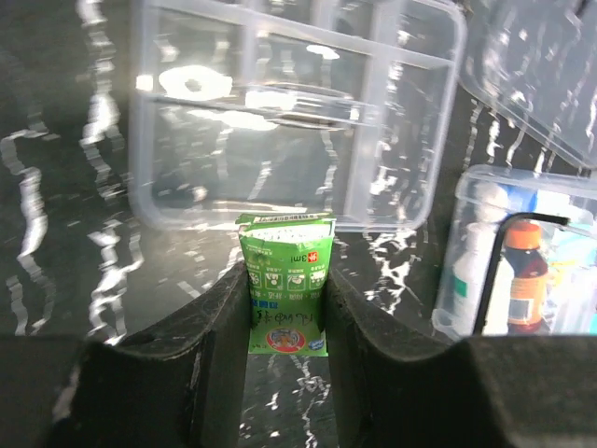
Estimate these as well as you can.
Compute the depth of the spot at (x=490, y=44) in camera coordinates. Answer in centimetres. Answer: ~28.4 cm
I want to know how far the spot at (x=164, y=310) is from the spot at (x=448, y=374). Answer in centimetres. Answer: ~23.5 cm
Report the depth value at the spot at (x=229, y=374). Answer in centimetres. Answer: ~9.0 cm
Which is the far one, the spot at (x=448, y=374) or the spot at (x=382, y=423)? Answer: the spot at (x=382, y=423)
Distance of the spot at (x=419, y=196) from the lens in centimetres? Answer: ~29.8 cm
